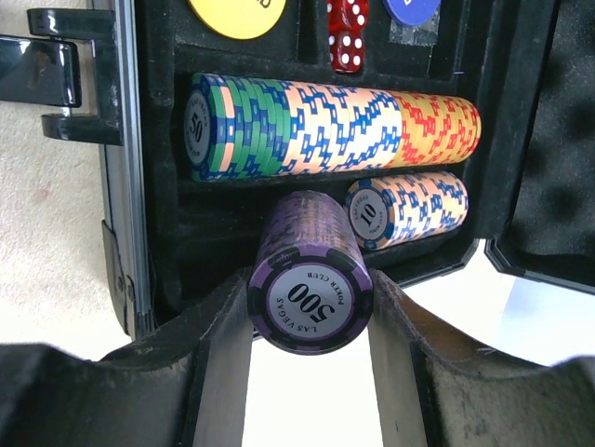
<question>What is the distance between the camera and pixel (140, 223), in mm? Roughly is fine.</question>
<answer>127 millimeters.</answer>
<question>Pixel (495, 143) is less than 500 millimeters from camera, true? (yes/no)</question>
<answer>Yes.</answer>
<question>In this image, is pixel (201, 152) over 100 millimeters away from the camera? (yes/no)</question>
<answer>Yes.</answer>
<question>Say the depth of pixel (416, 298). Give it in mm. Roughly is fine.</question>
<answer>329 millimeters.</answer>
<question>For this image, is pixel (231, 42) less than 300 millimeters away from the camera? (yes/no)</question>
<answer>Yes.</answer>
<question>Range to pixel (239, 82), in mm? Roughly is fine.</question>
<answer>148 millimeters.</answer>
